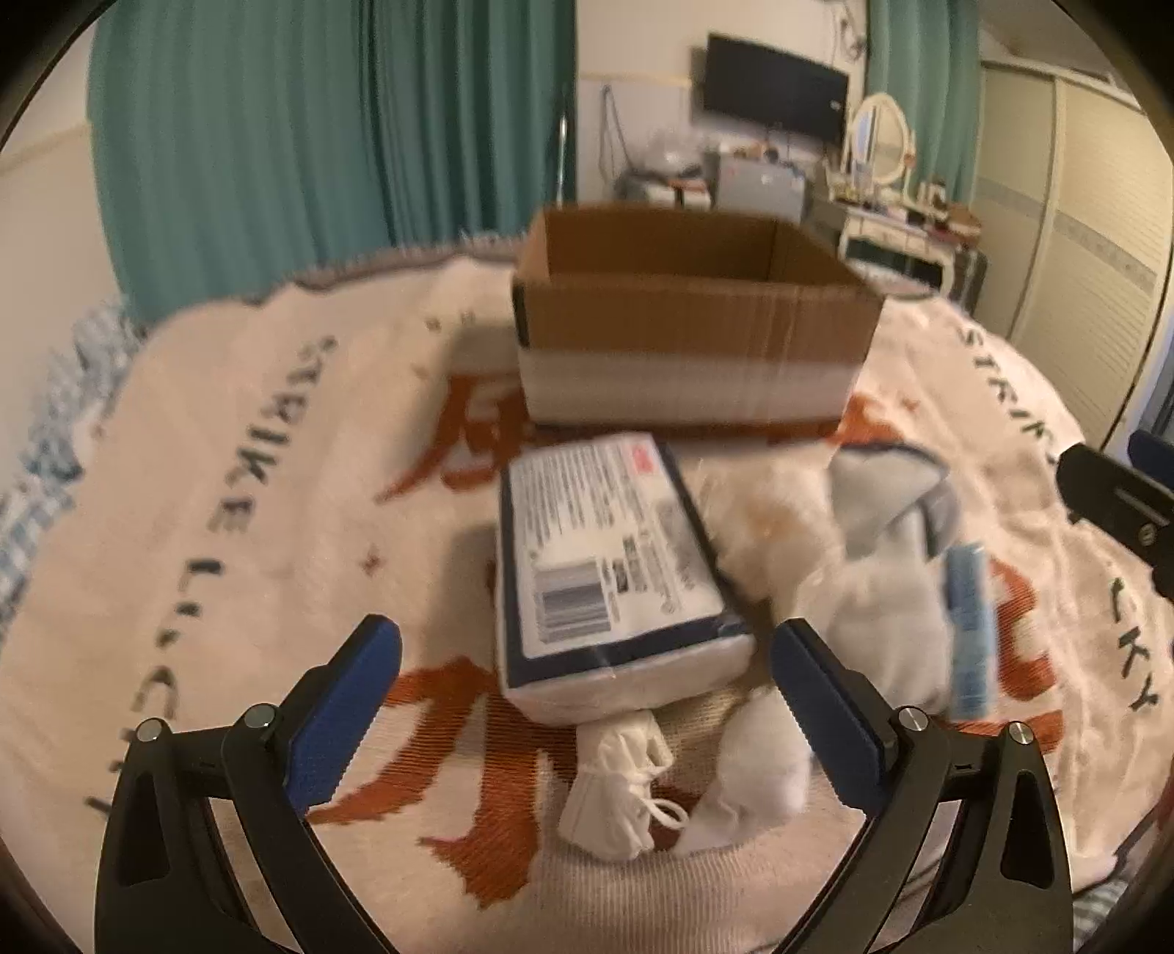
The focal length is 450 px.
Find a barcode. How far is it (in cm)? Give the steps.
Position in the image: (572, 604)
Opposite edges: (537, 607), (605, 595)
Apparent size = sqrt((605 - 537)^2 + (607 - 595)^2) = 69 px
True size ≈ 2.3 cm
Distance = focal length * true size / apparent size = 450 * 2.3 / 69 = 15.0 cm
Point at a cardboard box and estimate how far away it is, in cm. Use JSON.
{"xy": [654, 319], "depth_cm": 21.6}
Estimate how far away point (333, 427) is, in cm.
30.6
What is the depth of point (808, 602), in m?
0.134
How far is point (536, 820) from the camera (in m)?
0.141
